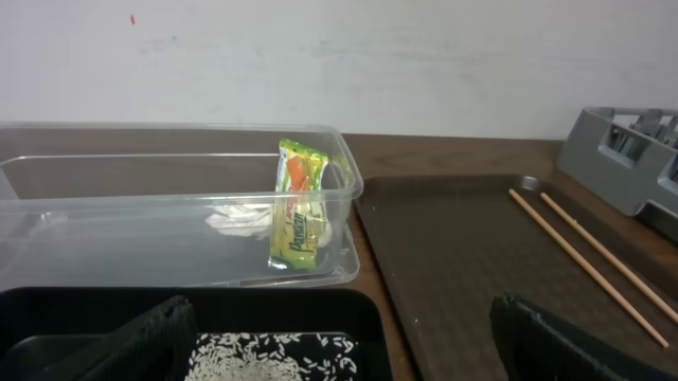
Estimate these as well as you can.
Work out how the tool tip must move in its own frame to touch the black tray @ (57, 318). left: 0.201 metres, then down: 0.115 metres, then forward: 0.106 metres
